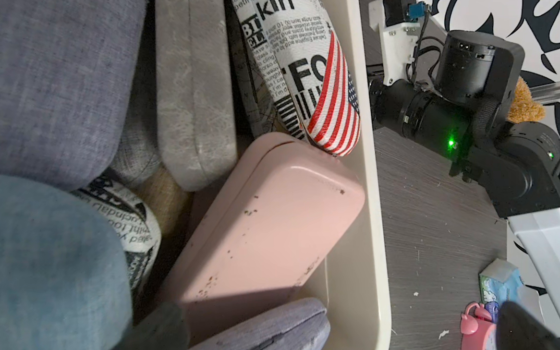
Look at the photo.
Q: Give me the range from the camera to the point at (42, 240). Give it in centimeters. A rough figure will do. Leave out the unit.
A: 12
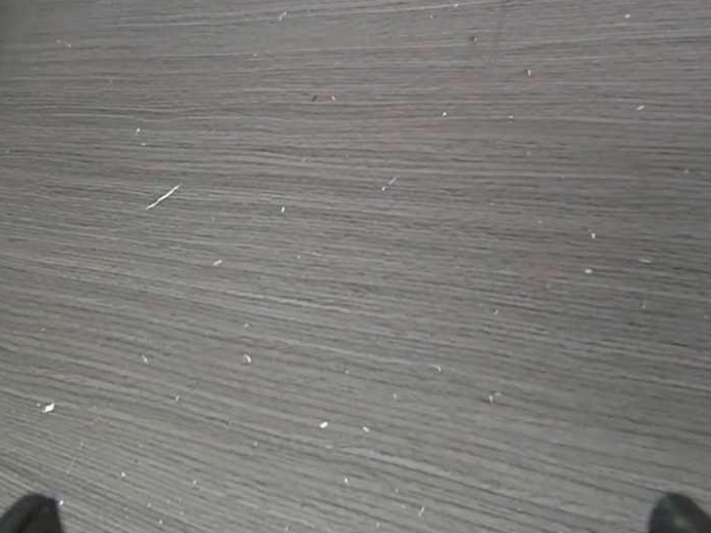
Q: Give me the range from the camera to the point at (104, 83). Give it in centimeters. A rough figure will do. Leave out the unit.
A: 46
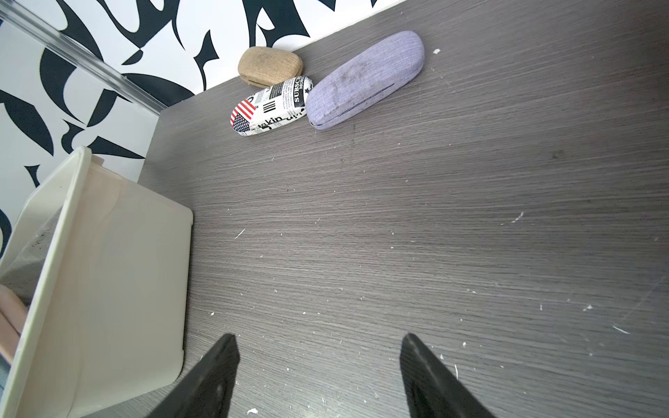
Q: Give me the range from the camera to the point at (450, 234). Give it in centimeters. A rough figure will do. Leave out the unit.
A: 23
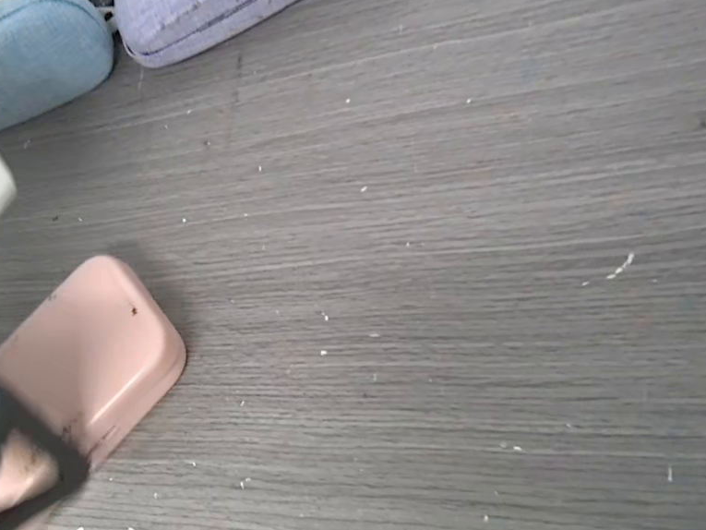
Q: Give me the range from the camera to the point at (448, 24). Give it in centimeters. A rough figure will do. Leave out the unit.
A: 31
